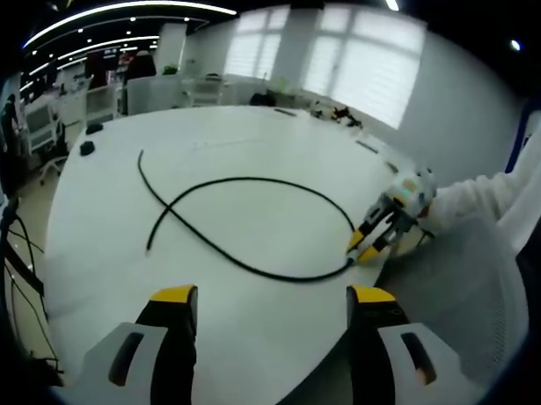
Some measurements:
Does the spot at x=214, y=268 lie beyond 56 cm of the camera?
no
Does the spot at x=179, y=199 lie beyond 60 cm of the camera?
no
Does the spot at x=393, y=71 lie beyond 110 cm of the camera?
yes
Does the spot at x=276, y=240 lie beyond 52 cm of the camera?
no
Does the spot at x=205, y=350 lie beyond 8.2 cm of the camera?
yes
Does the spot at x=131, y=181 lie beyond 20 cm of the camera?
yes
